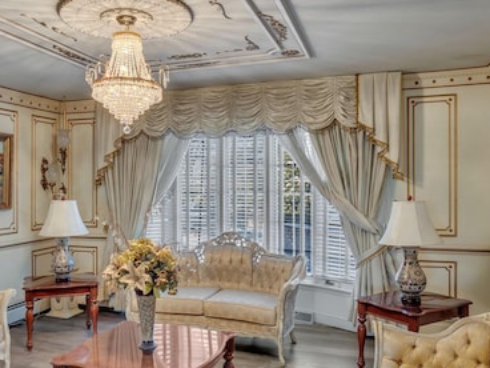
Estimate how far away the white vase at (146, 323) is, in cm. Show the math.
Edges: (145, 294), (150, 352)
Physical size: about 37.5 cm
Size in the image = sqrt((150 - 145)^2 + (352 - 294)^2) = 58 px
Focal length: about 460 px
Depth = focal length * physical size / size in the image = 460 * 37.5 / 58 = 297.4 cm
